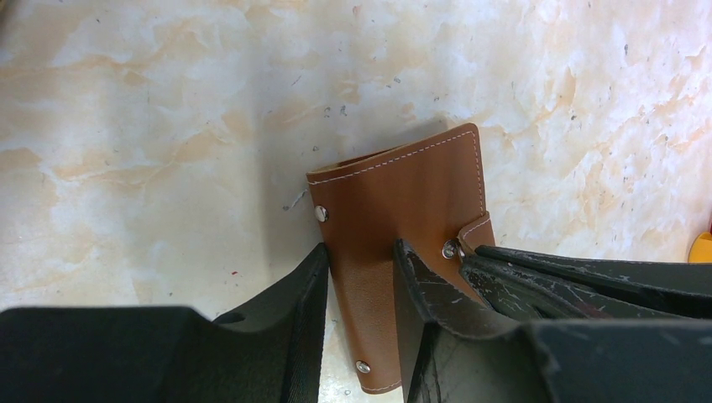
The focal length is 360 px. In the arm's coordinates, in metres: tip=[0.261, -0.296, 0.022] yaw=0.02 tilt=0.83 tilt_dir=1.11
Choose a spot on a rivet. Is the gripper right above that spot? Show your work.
Rivet: at (320, 211)
Spot straight below the gripper: (361, 248)
Error right in the image ≈ -0.019 m
Error up in the image ≈ 0.017 m
Image right, in the arm's axes = (cos(yaw), sin(yaw)) = (cos(0.02), sin(0.02)) = (1.000, 0.020)
Image up, in the arm's axes = (-sin(yaw), cos(yaw)) = (-0.020, 1.000)
Move = error right × image right + error up × image up = -0.019 × (1.000, 0.020) + 0.017 × (-0.020, 1.000) = (-0.019, 0.017) m
Target = tip + move = (0.261, -0.296) + (-0.019, 0.017) = (0.242, -0.279) m
Distance to move = √((-0.019)² + 0.017²) = 0.025 m
Lined up (within 0.02 m)? 0.025 ≥ 0.02, so no
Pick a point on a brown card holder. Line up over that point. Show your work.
Brown card holder: at (404, 192)
Spot straight below the gripper: (361, 248)
Error right in the image ≈ 0.015 m
Error up in the image ≈ 0.023 m
Image right, in the arm's axes = (cos(yaw), sin(yaw)) = (cos(0.02), sin(0.02)) = (1.000, 0.020)
Image up, in the arm's axes = (-sin(yaw), cos(yaw)) = (-0.020, 1.000)
Move = error right × image right + error up × image up = 0.015 × (1.000, 0.020) + 0.023 × (-0.020, 1.000) = (0.015, 0.023) m
Target = tip + move = (0.261, -0.296) + (0.015, 0.023) = (0.276, -0.273) m
Distance to move = √(0.015² + 0.023²) = 0.027 m
Already lined up (within 0.02 m)? 0.027 ≥ 0.02, so no
